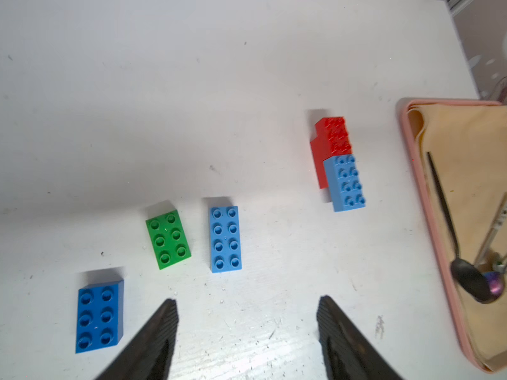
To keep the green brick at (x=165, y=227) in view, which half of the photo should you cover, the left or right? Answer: right
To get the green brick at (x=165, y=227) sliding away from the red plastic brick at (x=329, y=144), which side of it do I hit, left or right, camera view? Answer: right
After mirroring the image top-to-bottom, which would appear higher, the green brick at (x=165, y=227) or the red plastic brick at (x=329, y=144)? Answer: the green brick
